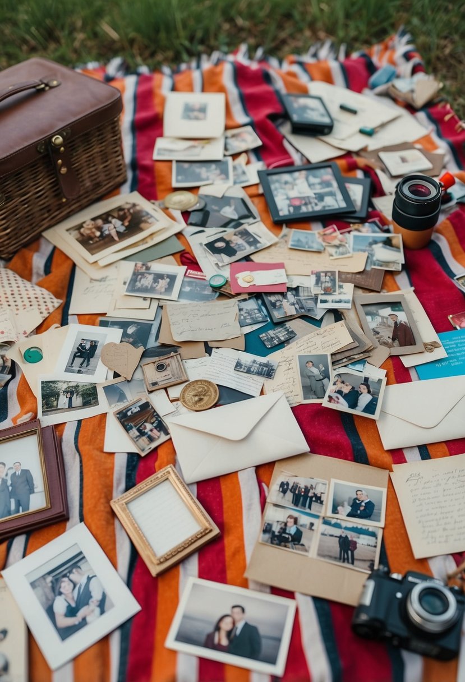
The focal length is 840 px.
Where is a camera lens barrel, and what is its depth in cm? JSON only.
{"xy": [417, 202], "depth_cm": 127.5}
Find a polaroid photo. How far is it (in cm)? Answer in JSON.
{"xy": [233, 626], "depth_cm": 99.1}
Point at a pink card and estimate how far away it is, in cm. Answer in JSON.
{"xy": [258, 277], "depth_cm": 129.2}
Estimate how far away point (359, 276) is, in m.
1.30
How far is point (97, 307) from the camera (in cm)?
128.1
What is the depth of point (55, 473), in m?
1.09
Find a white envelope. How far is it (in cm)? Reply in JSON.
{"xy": [235, 437], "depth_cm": 110.6}
